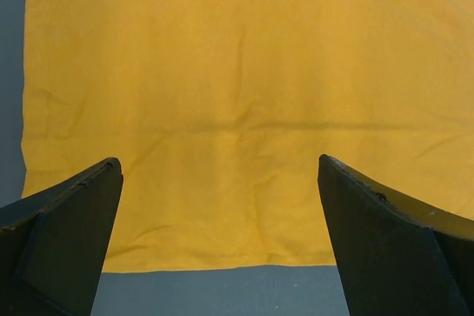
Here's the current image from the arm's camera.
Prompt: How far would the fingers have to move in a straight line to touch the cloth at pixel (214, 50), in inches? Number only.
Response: 6.1

